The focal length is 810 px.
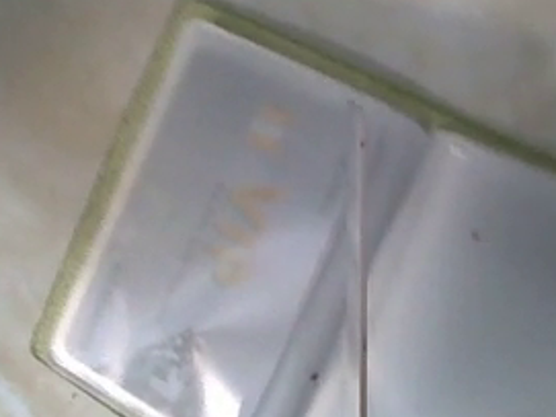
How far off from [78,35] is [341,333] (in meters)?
0.109

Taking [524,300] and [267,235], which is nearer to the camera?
[524,300]

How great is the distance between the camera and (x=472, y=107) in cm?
18.9

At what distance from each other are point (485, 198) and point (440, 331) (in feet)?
0.104

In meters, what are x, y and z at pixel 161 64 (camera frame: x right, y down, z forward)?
(-0.030, -0.038, 0.216)

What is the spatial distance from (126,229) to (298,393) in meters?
0.061

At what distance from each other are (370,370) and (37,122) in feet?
0.377

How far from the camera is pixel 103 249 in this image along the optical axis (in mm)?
215

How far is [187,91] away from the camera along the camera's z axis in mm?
208

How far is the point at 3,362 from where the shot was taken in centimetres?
23.1

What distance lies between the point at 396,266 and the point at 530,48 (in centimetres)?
6.0

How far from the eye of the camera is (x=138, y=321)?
0.678 feet

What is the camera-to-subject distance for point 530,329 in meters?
0.173

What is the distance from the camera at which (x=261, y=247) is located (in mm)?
195

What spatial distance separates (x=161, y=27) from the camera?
0.217 m

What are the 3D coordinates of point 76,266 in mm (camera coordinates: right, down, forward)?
(-53, 15, 221)

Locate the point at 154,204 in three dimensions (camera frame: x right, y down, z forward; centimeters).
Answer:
(-3.0, -0.1, 20.7)

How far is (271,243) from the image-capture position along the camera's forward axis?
19.5cm

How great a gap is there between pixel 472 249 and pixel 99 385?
10.2 centimetres
